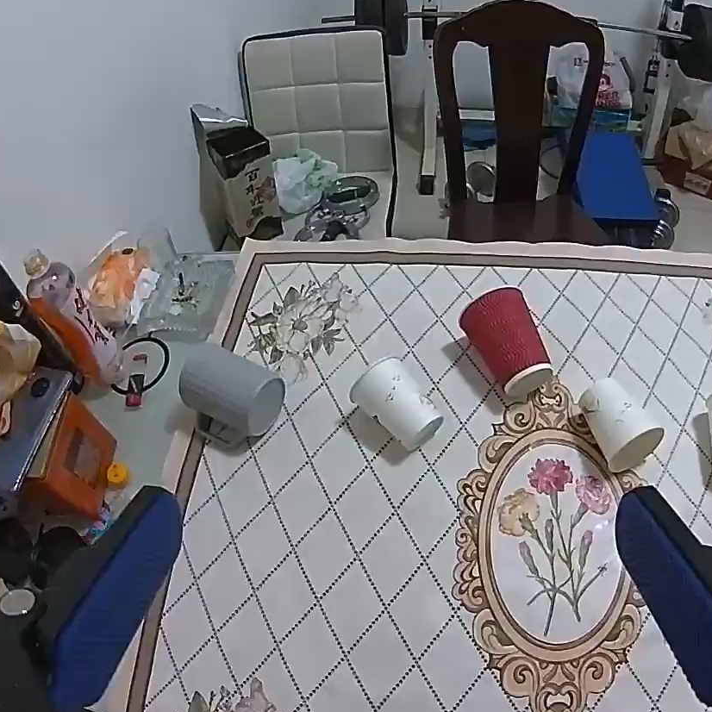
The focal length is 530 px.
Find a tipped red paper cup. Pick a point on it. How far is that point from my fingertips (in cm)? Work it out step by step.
Where the fingertips would meet: pixel (394, 471), depth ≈ 13.1 cm
Tipped red paper cup: pixel (503, 340), depth ≈ 59.3 cm
Forward = object depth − fingertip depth = 59.3 − 13.1 = 46.2 cm
Right of the fingertips ≈ 12.4 cm
Down from the fingertips ≈ -2.8 cm
Distance = √(forward² + right² + down²) = √(46.2² + 12.4² + (-2.8)²) = 47.9 cm
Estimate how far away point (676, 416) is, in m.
0.58
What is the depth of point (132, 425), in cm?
62.5
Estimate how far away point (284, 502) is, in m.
0.55
